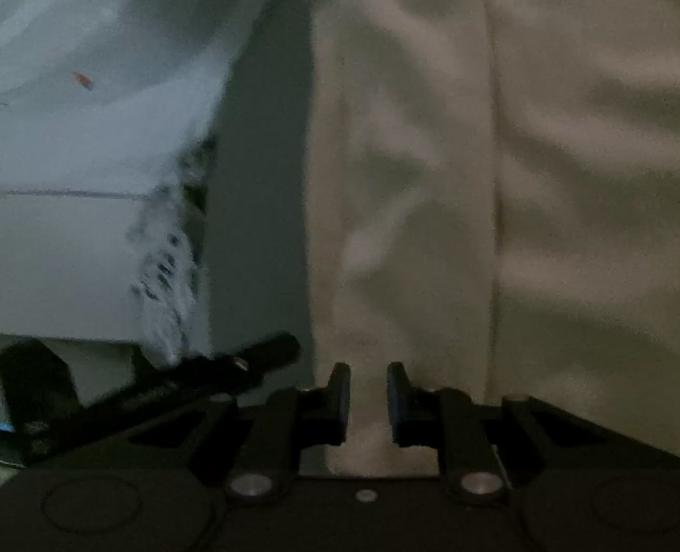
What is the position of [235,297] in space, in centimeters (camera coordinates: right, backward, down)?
(-12.3, -45.2, 2.6)

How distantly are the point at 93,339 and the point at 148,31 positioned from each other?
0.623 m

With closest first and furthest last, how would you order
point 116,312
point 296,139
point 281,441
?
point 281,441 → point 296,139 → point 116,312

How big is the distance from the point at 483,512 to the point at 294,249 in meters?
0.289

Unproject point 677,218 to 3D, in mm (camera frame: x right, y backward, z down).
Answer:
(108, -91, -19)

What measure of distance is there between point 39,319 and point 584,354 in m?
0.922

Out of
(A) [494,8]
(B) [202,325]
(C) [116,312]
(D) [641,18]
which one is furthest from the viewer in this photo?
(C) [116,312]

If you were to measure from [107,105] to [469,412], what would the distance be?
905mm

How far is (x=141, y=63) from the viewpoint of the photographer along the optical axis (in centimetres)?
60.7

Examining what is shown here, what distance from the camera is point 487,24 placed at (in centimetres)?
16.2

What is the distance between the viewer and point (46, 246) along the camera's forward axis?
720 millimetres

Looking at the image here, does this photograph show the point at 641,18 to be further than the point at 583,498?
Yes

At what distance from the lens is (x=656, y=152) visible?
0.094m

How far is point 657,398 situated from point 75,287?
0.944 meters

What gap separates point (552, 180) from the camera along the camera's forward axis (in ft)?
0.438

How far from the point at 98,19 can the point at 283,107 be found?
1.508 ft

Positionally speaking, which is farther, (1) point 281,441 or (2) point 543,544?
(1) point 281,441

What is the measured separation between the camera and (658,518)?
1.36 inches

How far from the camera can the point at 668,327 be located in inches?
3.60

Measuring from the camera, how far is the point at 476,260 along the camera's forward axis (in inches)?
5.99

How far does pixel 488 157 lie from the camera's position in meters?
0.160

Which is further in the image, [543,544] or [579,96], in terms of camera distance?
[579,96]

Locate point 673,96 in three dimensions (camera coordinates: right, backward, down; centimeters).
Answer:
(11.2, -8.6, -6.2)
